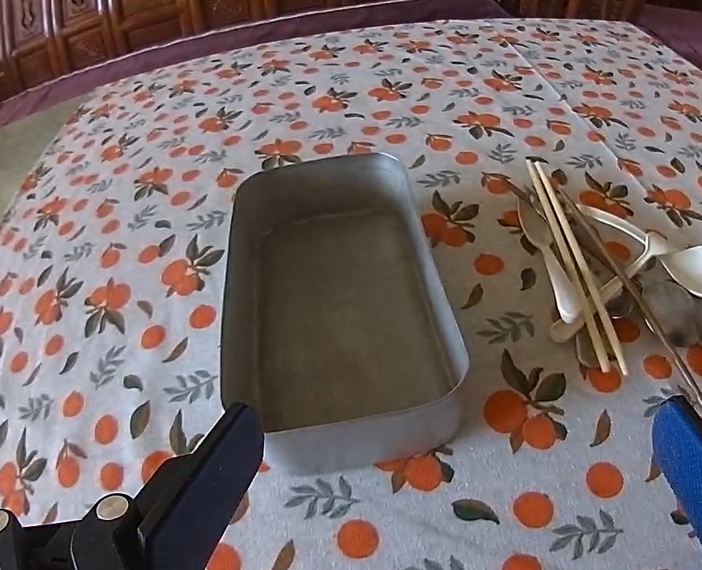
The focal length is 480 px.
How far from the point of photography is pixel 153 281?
367 millimetres

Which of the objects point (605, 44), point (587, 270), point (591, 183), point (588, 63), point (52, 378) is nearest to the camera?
point (587, 270)

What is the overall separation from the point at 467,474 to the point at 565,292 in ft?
0.380

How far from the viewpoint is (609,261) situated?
0.999 ft

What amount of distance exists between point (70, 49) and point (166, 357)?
1.439 meters

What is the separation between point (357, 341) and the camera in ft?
0.990

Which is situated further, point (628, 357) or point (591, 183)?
point (591, 183)

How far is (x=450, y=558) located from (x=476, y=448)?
6.3cm

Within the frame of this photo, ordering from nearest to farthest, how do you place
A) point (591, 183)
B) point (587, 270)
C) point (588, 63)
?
point (587, 270), point (591, 183), point (588, 63)

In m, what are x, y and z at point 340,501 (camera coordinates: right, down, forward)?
(-0.010, 0.112, 0.235)

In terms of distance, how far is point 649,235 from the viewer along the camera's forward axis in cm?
29.6

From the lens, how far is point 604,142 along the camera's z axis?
1.372 feet

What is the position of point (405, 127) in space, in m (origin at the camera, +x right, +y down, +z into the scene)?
(0.052, -0.159, 0.469)

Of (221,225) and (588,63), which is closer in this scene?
(221,225)

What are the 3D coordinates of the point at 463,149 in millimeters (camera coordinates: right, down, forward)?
(103, -128, 433)

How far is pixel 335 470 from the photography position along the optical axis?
244 mm

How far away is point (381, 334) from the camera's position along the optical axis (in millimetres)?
303

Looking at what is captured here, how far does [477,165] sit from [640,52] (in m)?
0.450

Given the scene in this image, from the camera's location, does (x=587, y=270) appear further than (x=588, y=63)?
No

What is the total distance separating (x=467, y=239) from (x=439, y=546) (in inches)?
8.67

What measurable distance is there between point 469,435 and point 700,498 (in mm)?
180

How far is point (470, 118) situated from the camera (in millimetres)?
471

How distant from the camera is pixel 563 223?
314mm
